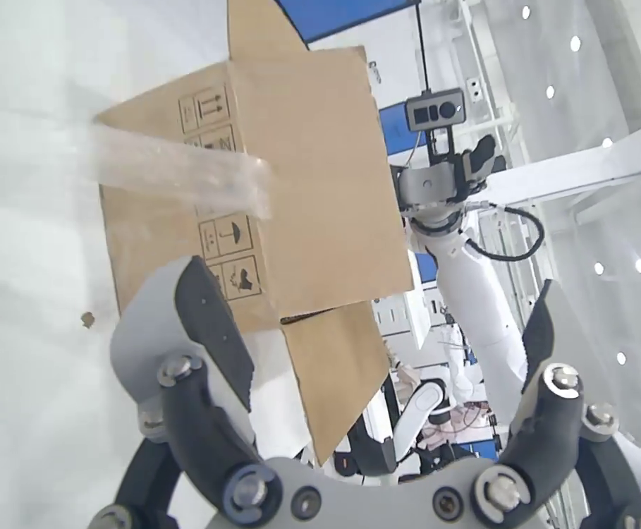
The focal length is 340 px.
Behind the point at (244, 236), at a greater camera distance, sits the point at (296, 443), by 29 cm.
From where the picture was taken, the point at (397, 318) is about 322 cm away.
The range from the camera to the box near (319, 174) is 30 cm.
The distance from the camera to the point at (394, 140) is 486 cm.
The image puts the point at (395, 233) at a depth of 30 cm.
The estimated depth of the point at (479, 86) from the camera is 623 cm.
The camera sees the point at (343, 156) at a depth of 31 cm.
